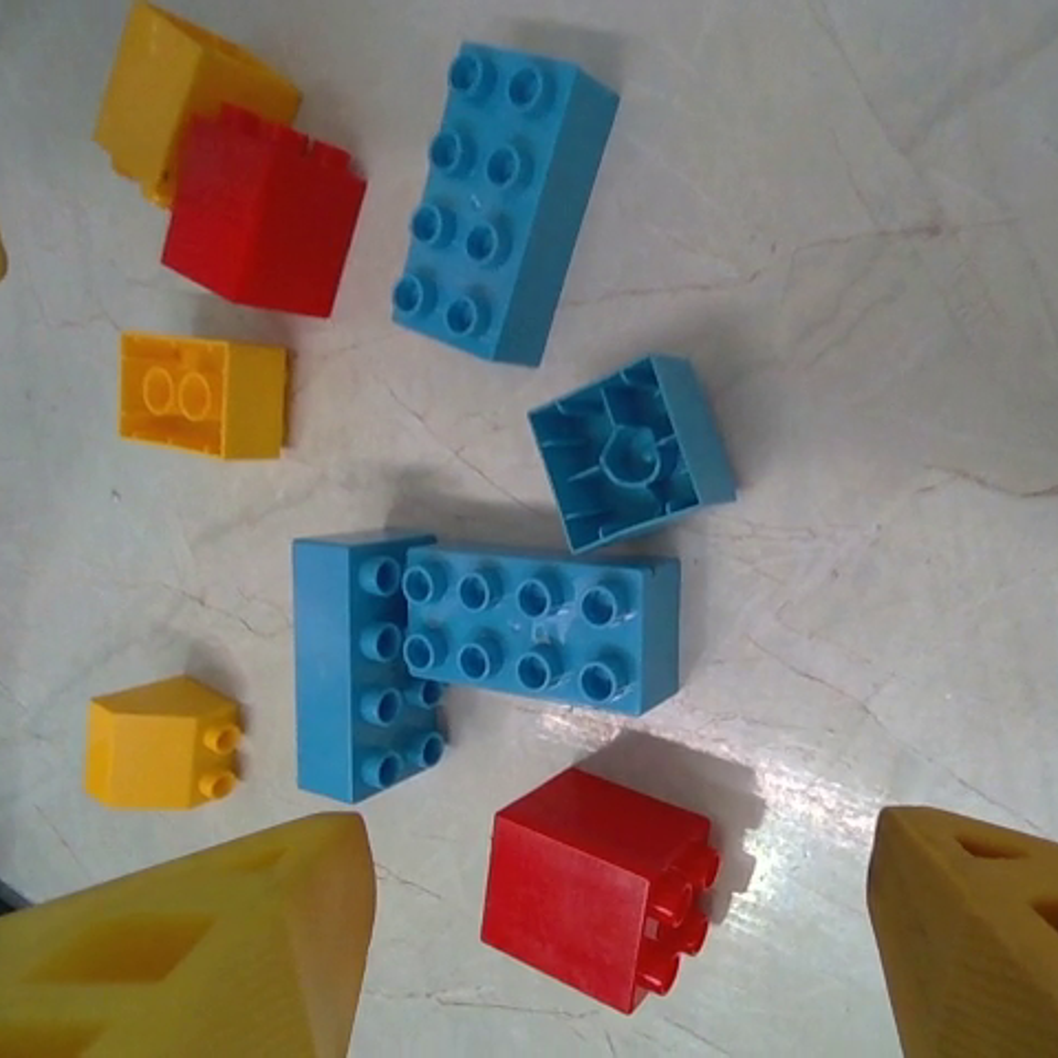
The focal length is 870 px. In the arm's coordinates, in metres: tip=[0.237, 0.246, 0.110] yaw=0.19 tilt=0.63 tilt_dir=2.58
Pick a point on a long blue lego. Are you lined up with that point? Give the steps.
Long blue lego: pixel (519, 144)
Going straight down, the gripper lands at: (839, 679)
Error right in the picture ≈ -0.062 m
Error up in the picture ≈ 0.114 m
Picture right, in the arm's axes = (cos(yaw), sin(yaw)) = (cos(0.19), sin(0.19)) = (0.982, 0.189)
Picture up, in the arm's axes = (-sin(yaw), cos(yaw)) = (-0.189, 0.982)
Move = error right · picture right + error up · picture up = -0.062 · (0.982, 0.189) + 0.114 · (-0.189, 0.982) = (-0.082, 0.100) m
Target = tip + move = (0.237, 0.246) + (-0.082, 0.100) = (0.155, 0.346) m
Distance to move = √((-0.082)² + 0.100²) = 0.129 m
Lined up (within 0.02 m)? 0.129 ≥ 0.02, so no
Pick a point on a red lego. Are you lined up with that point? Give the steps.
Red lego: pixel (602, 869)
Going straight down, the gripper lands at: (839, 679)
Error right in the picture ≈ -0.041 m
Error up in the picture ≈ -0.037 m
Picture right, in the arm's axes = (cos(yaw), sin(yaw)) = (cos(0.19), sin(0.19)) = (0.982, 0.189)
Picture up, in the arm's axes = (-sin(yaw), cos(yaw)) = (-0.189, 0.982)
Move = error right · picture right + error up · picture up = -0.041 · (0.982, 0.189) + (-0.037) · (-0.189, 0.982) = (-0.033, -0.044) m
Target = tip + move = (0.237, 0.246) + (-0.033, -0.044) = (0.204, 0.202) m
Distance to move = √((-0.033)² + (-0.044)²) = 0.055 m
Lined up (within 0.02 m)? 0.055 ≥ 0.02, so no
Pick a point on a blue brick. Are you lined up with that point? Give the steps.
Blue brick: pixel (519, 622)
Going straight down, the gripper lands at: (839, 679)
Error right in the picture ≈ -0.067 m
Error up in the picture ≈ 0.011 m
Picture right, in the arm's axes = (cos(yaw), sin(yaw)) = (cos(0.19), sin(0.19)) = (0.982, 0.189)
Picture up, in the arm's axes = (-sin(yaw), cos(yaw)) = (-0.189, 0.982)
Move = error right · picture right + error up · picture up = -0.067 · (0.982, 0.189) + 0.011 · (-0.189, 0.982) = (-0.068, -0.002) m
Target = tip + move = (0.237, 0.246) + (-0.068, -0.002) = (0.169, 0.244) m
Distance to move = √((-0.068)² + (-0.002)²) = 0.068 m
Lined up (within 0.02 m)? 0.068 ≥ 0.02, so no
